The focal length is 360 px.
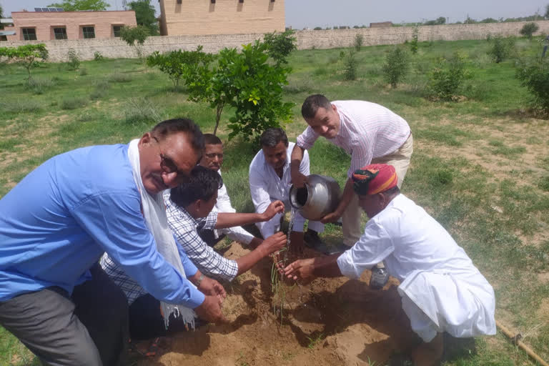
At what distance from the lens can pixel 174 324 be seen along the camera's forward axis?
2.68 metres

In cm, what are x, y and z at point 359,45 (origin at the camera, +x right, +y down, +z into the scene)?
(652, -1059, 2781)

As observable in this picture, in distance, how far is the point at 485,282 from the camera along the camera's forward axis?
2312 millimetres

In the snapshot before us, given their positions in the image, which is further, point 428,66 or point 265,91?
point 428,66

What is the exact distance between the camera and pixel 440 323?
2219 mm

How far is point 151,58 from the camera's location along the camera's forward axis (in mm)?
8773

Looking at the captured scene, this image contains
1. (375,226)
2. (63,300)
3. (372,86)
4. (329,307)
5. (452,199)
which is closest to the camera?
(63,300)

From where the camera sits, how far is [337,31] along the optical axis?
105ft

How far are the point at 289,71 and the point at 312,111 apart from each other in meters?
2.33

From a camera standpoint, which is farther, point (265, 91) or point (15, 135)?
point (15, 135)

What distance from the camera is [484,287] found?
228 cm

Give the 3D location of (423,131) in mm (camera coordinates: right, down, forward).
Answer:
(3044, -1058, 7383)

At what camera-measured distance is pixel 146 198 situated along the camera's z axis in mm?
1758

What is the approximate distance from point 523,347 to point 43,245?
9.90 feet

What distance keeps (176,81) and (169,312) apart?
1101 centimetres

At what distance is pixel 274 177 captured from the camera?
3746 millimetres

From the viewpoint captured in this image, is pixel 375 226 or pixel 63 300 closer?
pixel 63 300

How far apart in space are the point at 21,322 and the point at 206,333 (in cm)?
125

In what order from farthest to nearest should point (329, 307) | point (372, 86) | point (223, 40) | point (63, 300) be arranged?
point (223, 40), point (372, 86), point (329, 307), point (63, 300)

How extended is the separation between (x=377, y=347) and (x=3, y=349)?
2737mm

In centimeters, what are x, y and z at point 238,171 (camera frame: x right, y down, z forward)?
(-56, -18, 557)

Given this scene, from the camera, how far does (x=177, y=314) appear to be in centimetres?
264

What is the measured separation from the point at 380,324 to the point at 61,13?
40195 millimetres
